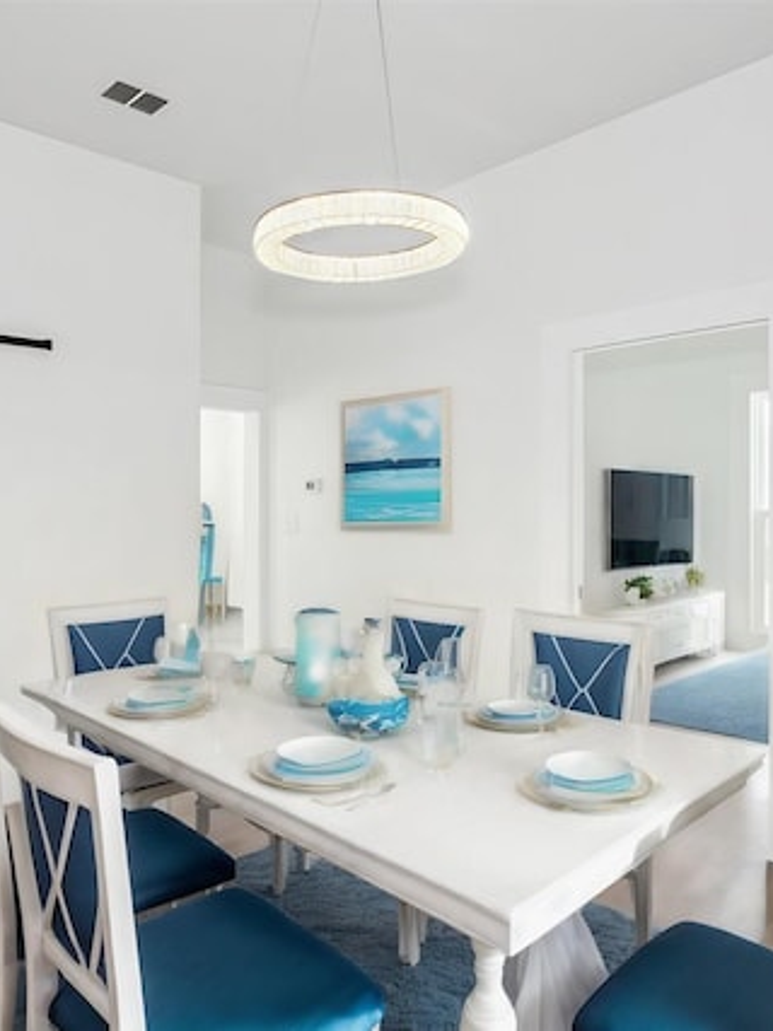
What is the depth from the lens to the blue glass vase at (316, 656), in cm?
218.8
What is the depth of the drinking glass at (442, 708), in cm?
171.0
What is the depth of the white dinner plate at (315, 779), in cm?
157.2
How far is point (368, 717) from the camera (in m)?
1.869
